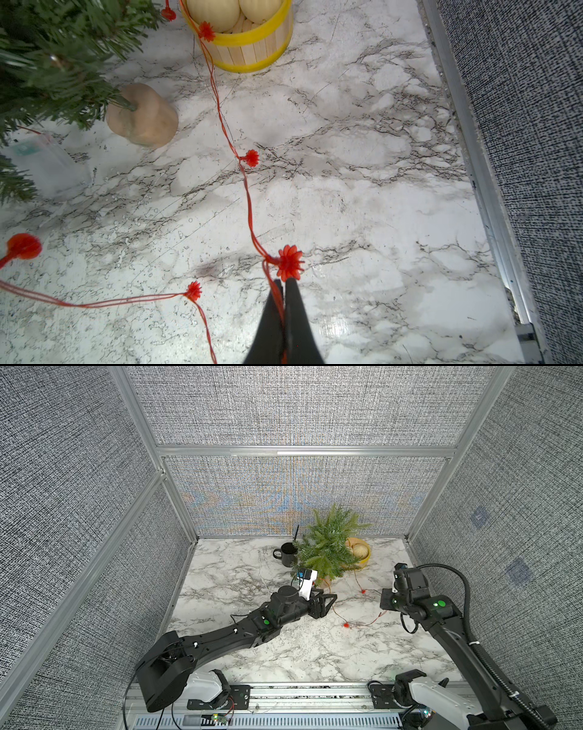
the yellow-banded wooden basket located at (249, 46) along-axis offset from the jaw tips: 26.8 centimetres
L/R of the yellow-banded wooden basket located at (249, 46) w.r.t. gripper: Left
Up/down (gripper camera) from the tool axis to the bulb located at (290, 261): Up
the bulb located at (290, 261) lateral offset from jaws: Right: 0.2 centimetres
